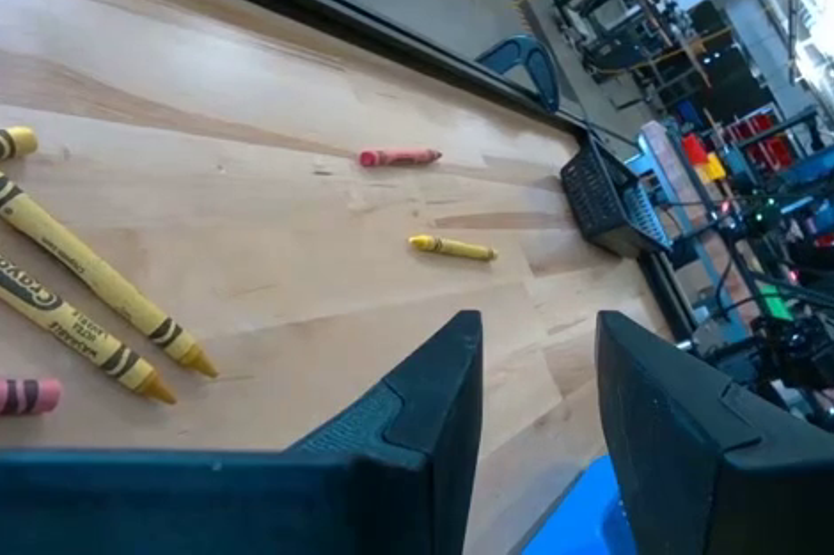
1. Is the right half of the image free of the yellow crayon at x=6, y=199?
yes
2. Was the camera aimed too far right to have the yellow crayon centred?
yes
